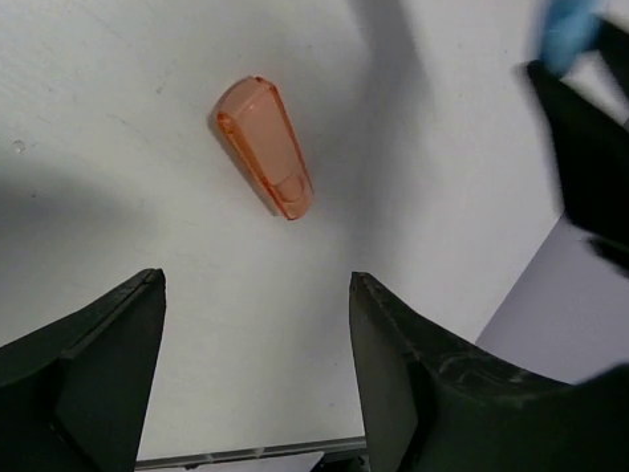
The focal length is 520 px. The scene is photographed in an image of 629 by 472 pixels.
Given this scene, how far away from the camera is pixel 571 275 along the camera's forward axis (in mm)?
826

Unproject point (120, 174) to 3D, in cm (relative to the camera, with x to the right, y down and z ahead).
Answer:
(-7.0, -2.2, 18.2)

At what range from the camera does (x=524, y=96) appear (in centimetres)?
44.0

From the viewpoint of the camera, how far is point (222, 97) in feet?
0.654

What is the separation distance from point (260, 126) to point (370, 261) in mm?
195

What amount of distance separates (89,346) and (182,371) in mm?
195

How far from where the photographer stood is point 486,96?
0.383 m

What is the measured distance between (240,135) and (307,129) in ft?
0.179

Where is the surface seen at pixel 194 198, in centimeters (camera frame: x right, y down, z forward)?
(-5.0, -1.6, 21.6)

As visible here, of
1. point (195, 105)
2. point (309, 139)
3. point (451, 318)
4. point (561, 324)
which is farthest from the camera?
point (561, 324)

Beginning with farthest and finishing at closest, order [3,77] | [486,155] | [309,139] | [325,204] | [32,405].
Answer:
[486,155]
[325,204]
[309,139]
[3,77]
[32,405]

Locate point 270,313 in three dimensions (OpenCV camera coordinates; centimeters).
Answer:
(-2.7, 4.6, 31.2)

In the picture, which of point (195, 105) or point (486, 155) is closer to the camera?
point (195, 105)

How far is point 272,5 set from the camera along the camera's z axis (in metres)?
0.195

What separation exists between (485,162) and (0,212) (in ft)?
1.263

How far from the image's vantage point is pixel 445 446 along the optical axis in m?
0.065

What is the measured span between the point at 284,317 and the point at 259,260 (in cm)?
6.5

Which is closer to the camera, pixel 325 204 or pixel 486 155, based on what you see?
pixel 325 204

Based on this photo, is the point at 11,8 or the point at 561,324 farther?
the point at 561,324

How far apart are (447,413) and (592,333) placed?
838 mm

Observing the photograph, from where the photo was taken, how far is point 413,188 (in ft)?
1.212

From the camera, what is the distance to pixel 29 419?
0.068 metres

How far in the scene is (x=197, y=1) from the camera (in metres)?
0.170
